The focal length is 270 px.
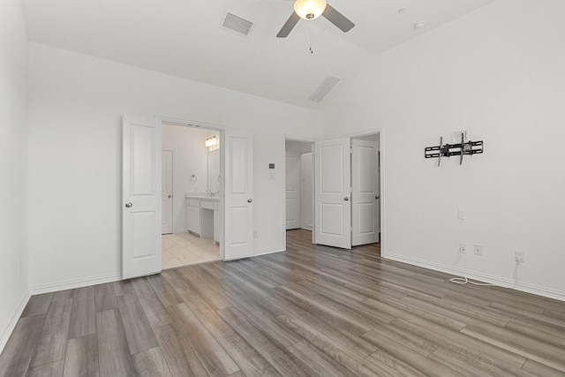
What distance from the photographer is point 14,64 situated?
2.44 metres

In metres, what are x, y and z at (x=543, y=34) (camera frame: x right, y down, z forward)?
(2.90, -1.71, 2.98)

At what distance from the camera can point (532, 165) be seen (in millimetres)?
3055

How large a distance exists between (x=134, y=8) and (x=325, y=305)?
3.78 meters

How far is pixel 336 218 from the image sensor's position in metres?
5.31

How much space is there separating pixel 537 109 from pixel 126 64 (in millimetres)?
5094

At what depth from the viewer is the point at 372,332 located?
2.19 metres

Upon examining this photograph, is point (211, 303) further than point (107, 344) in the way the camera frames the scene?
Yes

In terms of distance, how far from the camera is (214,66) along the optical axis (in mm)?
4004

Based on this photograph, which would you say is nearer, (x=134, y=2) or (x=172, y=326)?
(x=172, y=326)

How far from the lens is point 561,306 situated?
268 cm

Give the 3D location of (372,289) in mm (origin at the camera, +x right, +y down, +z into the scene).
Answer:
(1063, 1182, 3145)

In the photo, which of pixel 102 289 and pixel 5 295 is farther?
pixel 102 289

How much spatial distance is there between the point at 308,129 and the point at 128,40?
341cm

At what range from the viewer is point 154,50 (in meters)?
3.51

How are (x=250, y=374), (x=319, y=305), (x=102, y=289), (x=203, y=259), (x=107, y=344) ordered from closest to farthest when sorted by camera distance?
(x=250, y=374)
(x=107, y=344)
(x=319, y=305)
(x=102, y=289)
(x=203, y=259)

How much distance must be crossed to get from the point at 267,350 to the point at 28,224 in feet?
10.1

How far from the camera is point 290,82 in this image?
471 centimetres

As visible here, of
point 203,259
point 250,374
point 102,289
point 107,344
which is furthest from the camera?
point 203,259

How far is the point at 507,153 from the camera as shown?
324 cm

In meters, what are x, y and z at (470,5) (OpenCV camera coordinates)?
(2.39, -2.31, 3.39)

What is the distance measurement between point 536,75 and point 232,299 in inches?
165

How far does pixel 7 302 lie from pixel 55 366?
859mm
